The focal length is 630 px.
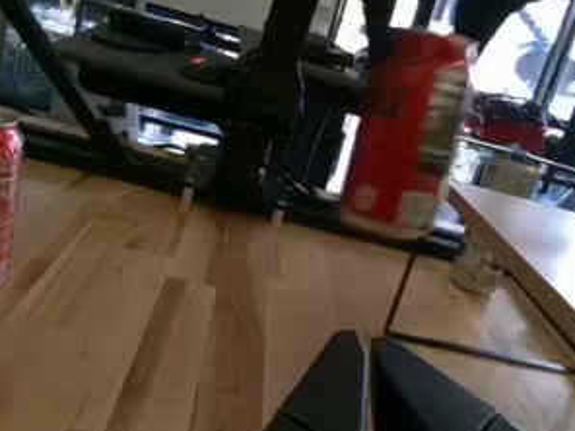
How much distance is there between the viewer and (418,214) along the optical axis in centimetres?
39.2

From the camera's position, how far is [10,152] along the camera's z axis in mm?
406

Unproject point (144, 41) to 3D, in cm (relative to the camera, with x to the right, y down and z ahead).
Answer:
(-30.9, -37.8, 141.5)

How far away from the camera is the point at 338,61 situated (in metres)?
1.177

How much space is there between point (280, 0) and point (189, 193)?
0.232 metres

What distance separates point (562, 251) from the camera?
393mm

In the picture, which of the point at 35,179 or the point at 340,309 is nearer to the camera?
the point at 340,309

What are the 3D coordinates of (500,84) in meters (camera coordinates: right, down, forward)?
(1.245, -0.762, 3.651)

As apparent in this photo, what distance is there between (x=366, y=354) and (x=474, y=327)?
561 millimetres

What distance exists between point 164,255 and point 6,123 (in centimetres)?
20.9

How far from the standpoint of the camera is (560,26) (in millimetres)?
3522

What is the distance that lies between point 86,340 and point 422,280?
40.2 cm

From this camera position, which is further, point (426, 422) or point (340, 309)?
point (340, 309)

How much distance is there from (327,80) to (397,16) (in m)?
0.751

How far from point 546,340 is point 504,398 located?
0.170 m

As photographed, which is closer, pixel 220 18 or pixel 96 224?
pixel 96 224

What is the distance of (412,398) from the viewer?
0.076 metres

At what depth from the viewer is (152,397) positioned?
0.382 metres

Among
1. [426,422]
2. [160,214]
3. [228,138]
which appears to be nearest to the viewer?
[426,422]

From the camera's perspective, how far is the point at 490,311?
66.9 cm

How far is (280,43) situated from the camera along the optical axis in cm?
68.5

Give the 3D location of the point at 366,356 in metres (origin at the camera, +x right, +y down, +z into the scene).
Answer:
(0.012, 0.021, 0.091)

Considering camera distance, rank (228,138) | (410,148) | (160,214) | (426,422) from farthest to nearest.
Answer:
(228,138) → (160,214) → (410,148) → (426,422)
